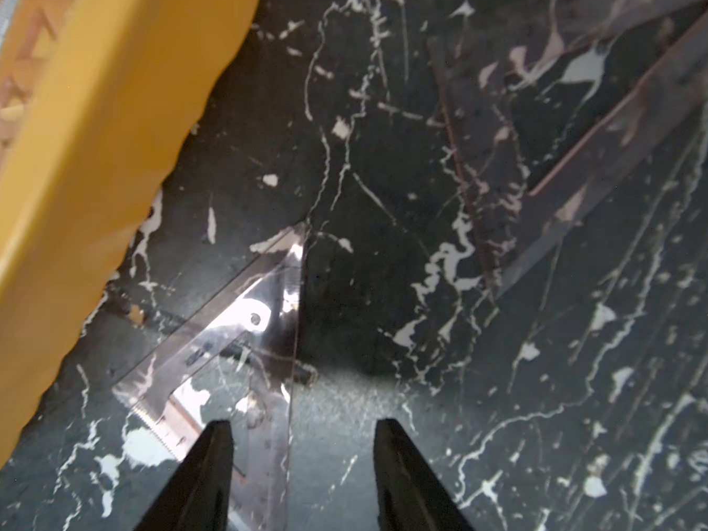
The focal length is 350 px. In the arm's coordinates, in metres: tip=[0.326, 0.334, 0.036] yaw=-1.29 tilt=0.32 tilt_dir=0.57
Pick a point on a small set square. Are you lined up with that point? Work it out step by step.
Small set square: at (229, 342)
Going straight down, the gripper lands at: (313, 388)
Gap right in the picture ~ -0.028 m
Gap up in the picture ~ 0.013 m
Picture right, in the arm's axes = (cos(yaw), sin(yaw)) = (cos(-1.29), sin(-1.29)) = (0.277, -0.961)
Picture up, in the arm's axes = (-sin(yaw), cos(yaw)) = (0.961, 0.277)
Move = gap right * picture right + gap up * picture up = -0.028 * (0.277, -0.961) + 0.013 * (0.961, 0.277) = (0.005, 0.031) m
New position = tip + move = (0.326, 0.334) + (0.005, 0.031) = (0.331, 0.365) m
Distance to move = sqrt(0.005**2 + 0.031**2) = 0.031 m
Lined up (within 0.02 m)? 0.031 >= 0.02, so no
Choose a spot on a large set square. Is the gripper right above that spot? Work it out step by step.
Large set square: at (481, 162)
Going straight down, the gripper lands at: (313, 388)
Gap right in the picture ~ 0.047 m
Gap up in the picture ~ 0.069 m
Picture right, in the arm's axes = (cos(yaw), sin(yaw)) = (cos(-1.29), sin(-1.29)) = (0.277, -0.961)
Picture up, in the arm's axes = (-sin(yaw), cos(yaw)) = (0.961, 0.277)
Move = gap right * picture right + gap up * picture up = 0.047 * (0.277, -0.961) + 0.069 * (0.961, 0.277) = (0.079, -0.026) m
New position = tip + move = (0.326, 0.334) + (0.079, -0.026) = (0.405, 0.308) m
Distance to move = sqrt(0.079**2 + (-0.026)**2) = 0.083 m
Lined up (within 0.02 m)? 0.083 >= 0.02, so no
